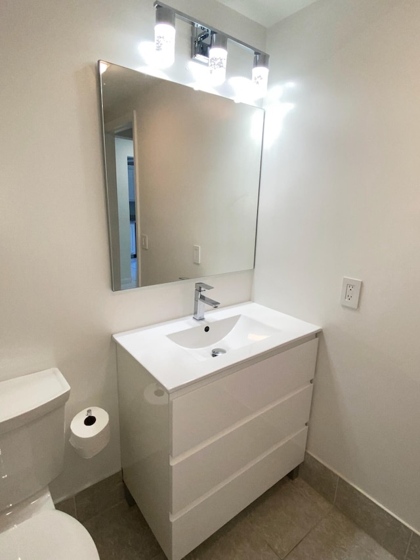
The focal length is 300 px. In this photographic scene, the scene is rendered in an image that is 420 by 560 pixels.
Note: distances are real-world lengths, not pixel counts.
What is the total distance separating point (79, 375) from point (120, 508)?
740 mm

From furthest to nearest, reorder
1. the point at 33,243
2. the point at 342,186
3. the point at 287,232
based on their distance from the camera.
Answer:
the point at 287,232 > the point at 342,186 > the point at 33,243

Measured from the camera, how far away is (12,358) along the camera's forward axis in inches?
43.8

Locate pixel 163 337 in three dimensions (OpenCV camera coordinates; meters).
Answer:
(-0.20, 0.25, 1.32)

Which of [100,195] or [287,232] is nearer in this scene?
[100,195]

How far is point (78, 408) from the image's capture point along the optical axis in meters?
1.31

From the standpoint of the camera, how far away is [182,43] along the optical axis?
4.16ft

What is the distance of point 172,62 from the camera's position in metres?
1.24

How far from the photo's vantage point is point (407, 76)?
1056mm

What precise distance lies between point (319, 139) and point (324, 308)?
77cm

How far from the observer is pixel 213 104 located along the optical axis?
56.1 inches

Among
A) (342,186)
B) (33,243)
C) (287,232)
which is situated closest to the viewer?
(33,243)

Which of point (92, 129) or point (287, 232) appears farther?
point (287, 232)

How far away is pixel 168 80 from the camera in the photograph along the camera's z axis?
1257mm

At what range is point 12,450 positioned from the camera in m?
0.97

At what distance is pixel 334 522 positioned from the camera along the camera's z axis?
1.44 m

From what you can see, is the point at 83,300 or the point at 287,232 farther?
the point at 287,232

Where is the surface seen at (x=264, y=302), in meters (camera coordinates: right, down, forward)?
(0.32, 0.13, 1.75)

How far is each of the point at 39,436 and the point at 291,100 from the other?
175cm

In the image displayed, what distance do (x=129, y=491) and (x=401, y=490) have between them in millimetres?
1230

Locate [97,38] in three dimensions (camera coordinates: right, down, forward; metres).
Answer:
(-0.41, -0.87, 1.07)

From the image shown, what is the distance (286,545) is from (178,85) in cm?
208

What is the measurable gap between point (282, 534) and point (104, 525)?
2.72ft
